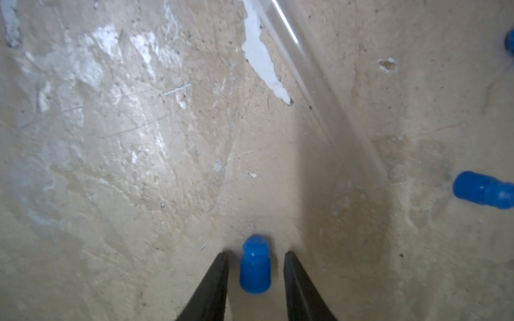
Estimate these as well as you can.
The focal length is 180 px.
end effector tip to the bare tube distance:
11 cm
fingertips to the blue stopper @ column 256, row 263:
1 cm
